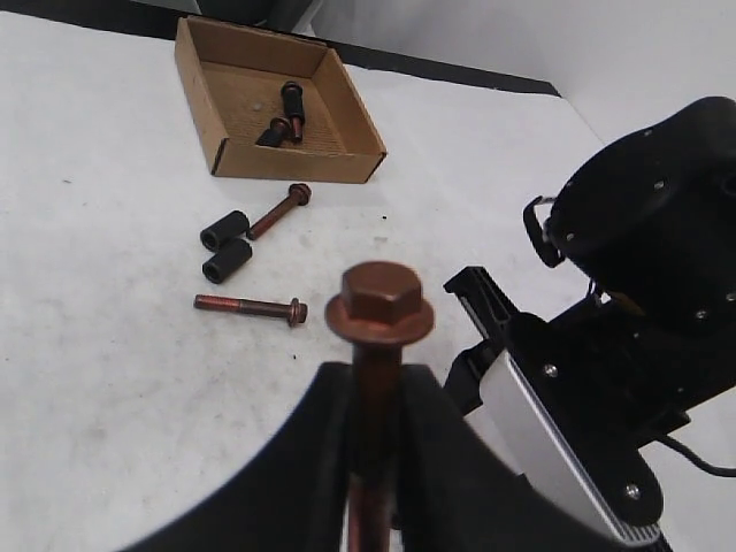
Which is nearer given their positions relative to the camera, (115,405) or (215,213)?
(115,405)

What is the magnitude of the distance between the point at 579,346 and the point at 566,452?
4.4cm

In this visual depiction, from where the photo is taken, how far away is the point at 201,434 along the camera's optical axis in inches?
12.66

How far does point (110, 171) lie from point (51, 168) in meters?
0.037

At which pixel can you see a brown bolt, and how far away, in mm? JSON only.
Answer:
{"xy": [378, 304], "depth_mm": 96}

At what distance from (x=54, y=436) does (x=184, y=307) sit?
10.4 centimetres

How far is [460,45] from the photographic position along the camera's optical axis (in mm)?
1086

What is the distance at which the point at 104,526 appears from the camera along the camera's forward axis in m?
0.274

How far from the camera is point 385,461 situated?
0.107 m

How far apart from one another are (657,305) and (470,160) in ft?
1.544

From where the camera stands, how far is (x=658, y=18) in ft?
2.527

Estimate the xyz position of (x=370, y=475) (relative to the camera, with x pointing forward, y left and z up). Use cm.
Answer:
(10.8, 0.0, -4.2)

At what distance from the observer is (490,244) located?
565 millimetres

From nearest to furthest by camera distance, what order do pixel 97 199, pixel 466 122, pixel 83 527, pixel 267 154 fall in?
1. pixel 83 527
2. pixel 97 199
3. pixel 267 154
4. pixel 466 122

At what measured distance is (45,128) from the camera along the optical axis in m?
0.409

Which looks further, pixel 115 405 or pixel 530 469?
pixel 115 405

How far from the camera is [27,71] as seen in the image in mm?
436

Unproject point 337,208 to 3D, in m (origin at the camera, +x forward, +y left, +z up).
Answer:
(0.495, 0.028, 0.037)
